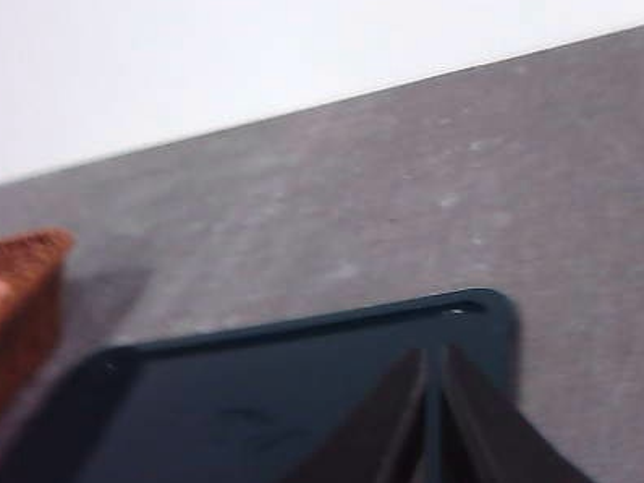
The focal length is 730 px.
Where in the image do you see the black tray, and how far from the camera (in m)? It may not be in the frame, in which case answer 'missing'.
=> (224, 412), 0.36 m
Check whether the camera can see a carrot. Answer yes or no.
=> no
